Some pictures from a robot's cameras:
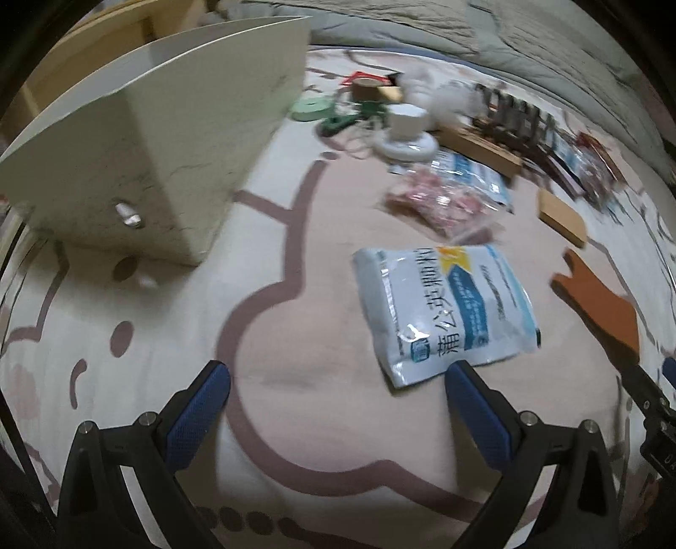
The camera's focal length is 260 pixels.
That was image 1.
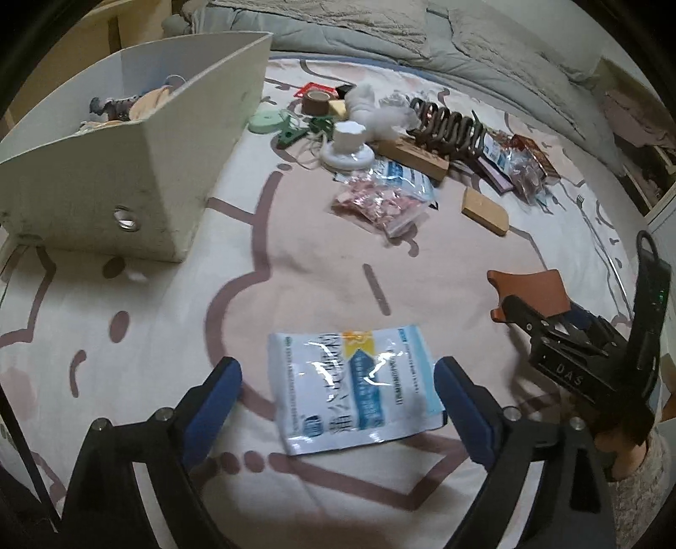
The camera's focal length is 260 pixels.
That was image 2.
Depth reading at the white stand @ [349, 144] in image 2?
The white stand @ [349, 144] in image 2 sits about 0.202 m away.
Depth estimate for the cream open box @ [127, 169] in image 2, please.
I'd estimate 0.087 m.
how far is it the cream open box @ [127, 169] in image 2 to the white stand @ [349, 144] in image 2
It comes to 0.177 m.
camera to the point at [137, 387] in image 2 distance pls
Its depth is about 0.114 m.
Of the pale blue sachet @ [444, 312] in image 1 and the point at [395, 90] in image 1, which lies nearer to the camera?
The nearer one is the pale blue sachet @ [444, 312] in image 1.
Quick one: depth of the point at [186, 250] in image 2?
Looks like 0.164 m.
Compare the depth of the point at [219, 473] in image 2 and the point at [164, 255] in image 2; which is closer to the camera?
The point at [219, 473] in image 2 is in front.
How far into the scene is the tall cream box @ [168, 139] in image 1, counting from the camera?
Close to 0.077 m.
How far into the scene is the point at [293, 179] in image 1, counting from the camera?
Close to 0.168 m.
